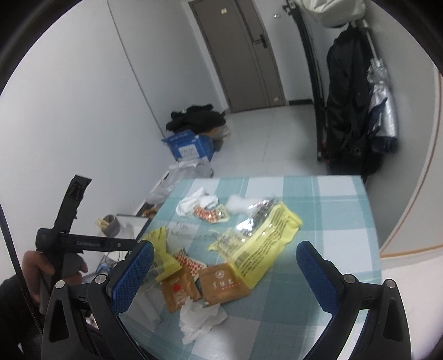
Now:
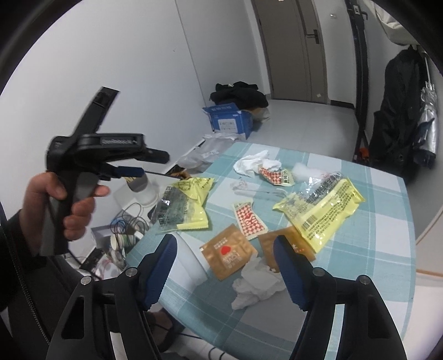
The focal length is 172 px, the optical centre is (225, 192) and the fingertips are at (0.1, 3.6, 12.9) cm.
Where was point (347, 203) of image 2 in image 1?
[283, 230]
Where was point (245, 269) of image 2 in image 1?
[182, 311]
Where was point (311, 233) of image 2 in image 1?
[243, 270]
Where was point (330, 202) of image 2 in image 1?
[264, 233]
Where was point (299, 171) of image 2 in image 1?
[233, 204]
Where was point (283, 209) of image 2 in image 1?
[217, 249]
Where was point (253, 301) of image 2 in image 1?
[197, 336]
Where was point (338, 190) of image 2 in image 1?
[272, 218]
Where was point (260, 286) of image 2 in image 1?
[195, 324]
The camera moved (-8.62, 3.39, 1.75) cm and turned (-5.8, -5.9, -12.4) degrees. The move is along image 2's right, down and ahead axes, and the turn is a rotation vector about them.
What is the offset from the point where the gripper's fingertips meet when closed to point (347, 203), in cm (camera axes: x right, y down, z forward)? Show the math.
Same point in image 1: (283, 230)
Lens distortion: too large to triangulate
Estimated depth ≈ 20.5 cm
Right of the camera ≈ 17.9 cm
Down from the camera ≈ 1.6 cm
From the fingertips = (right, down, depth) - fingertips = (17.9, 1.6, 20.5) - (0.1, 3.6, 12.9) = (17.8, -2.0, 7.6) cm
Between the fingers? no
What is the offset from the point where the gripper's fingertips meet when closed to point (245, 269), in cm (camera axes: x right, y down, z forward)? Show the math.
Same point in image 1: (182, 311)
Lens distortion: too large to triangulate
Estimated depth ≈ 17.8 cm
Right of the camera ≈ 2.2 cm
Down from the camera ≈ 8.6 cm
From the fingertips = (right, down, depth) - fingertips = (2.2, 8.6, 17.8) - (0.1, 3.6, 12.9) = (2.1, 5.0, 4.9) cm
Between the fingers? no
